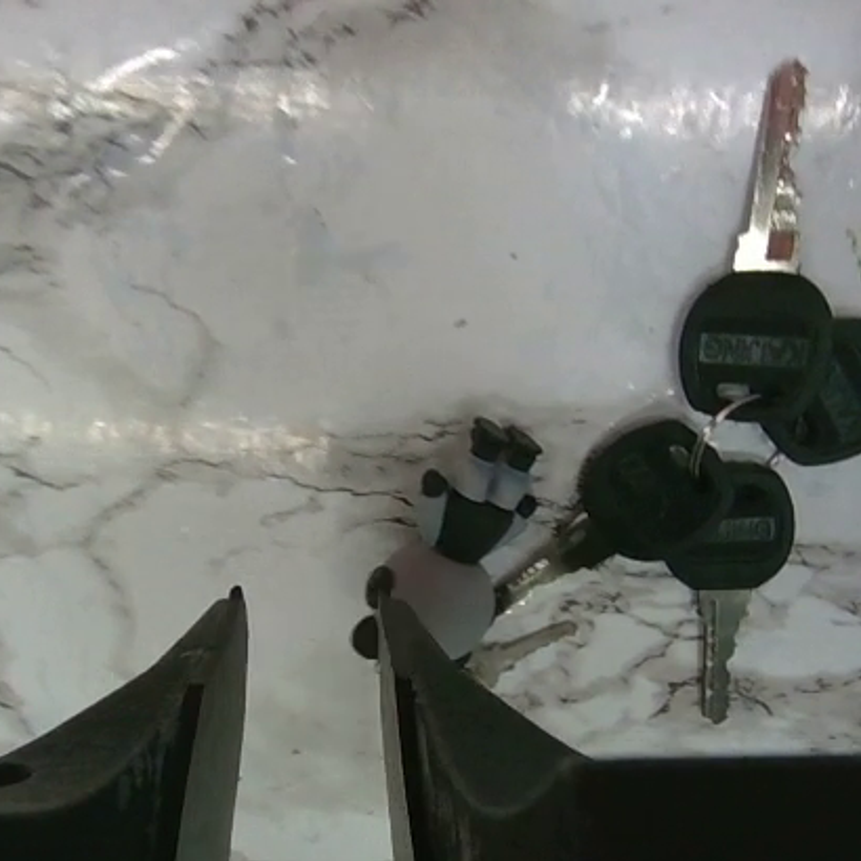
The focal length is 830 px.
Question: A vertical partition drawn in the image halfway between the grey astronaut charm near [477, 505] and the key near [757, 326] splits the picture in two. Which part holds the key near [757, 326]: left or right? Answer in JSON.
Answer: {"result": "right"}

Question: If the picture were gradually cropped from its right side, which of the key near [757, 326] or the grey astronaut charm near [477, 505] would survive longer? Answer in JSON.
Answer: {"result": "the grey astronaut charm"}

